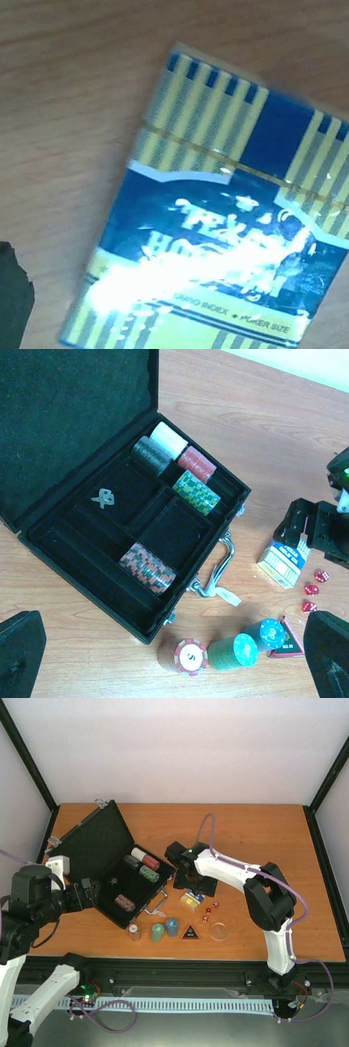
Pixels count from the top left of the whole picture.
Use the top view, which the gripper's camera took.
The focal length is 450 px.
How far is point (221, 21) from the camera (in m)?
0.12
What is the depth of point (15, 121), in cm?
12.9
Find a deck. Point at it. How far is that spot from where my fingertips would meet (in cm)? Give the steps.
Where the fingertips would meet: at (236, 268), depth ≈ 9.5 cm
Deck: at (231, 258), depth ≈ 11.9 cm
Forward = object depth − fingertip depth = 11.9 − 9.5 = 2.4 cm
Right of the fingertips ≈ -0.1 cm
Down from the fingertips ≈ 0.6 cm
Distance = √(forward² + right² + down²) = √(2.4² + (-0.1)² + 0.6²) = 2.5 cm
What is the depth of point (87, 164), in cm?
13.4
